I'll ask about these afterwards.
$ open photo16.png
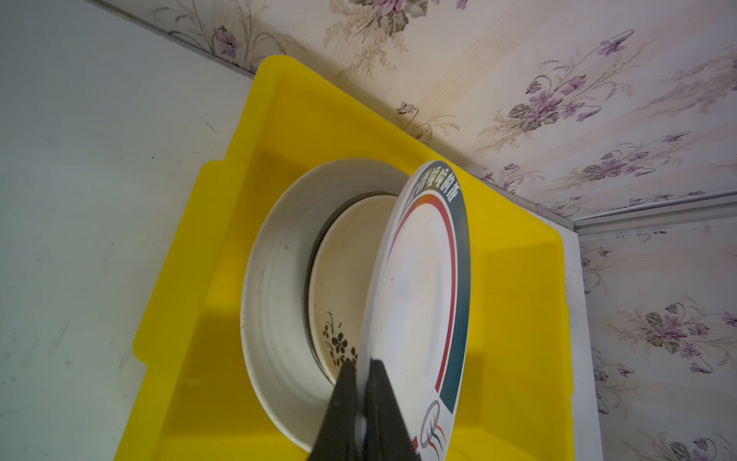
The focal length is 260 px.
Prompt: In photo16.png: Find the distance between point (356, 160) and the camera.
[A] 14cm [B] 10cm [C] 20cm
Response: C

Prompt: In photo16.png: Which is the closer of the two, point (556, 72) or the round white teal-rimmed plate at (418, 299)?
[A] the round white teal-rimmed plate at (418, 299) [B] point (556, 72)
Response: A

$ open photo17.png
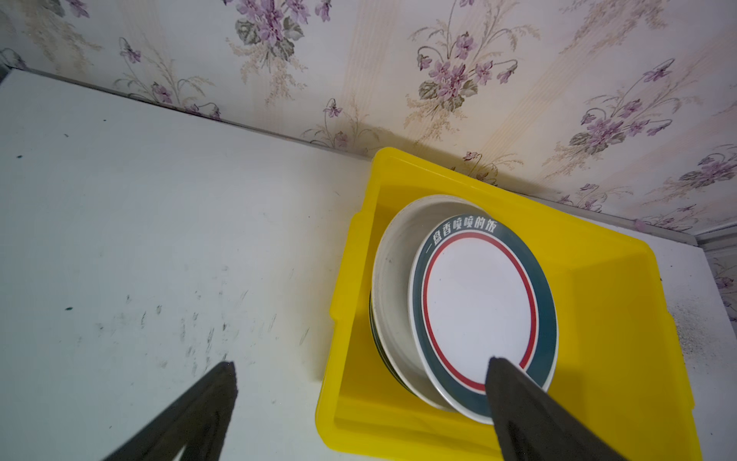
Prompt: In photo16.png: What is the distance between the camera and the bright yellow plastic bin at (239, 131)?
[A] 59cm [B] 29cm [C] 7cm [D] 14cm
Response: D

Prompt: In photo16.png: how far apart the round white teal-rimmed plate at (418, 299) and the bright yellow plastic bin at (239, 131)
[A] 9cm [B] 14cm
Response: B

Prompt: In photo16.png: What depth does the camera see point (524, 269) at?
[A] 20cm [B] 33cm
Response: B

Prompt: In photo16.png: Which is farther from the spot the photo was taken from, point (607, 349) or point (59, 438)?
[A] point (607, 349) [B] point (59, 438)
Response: A

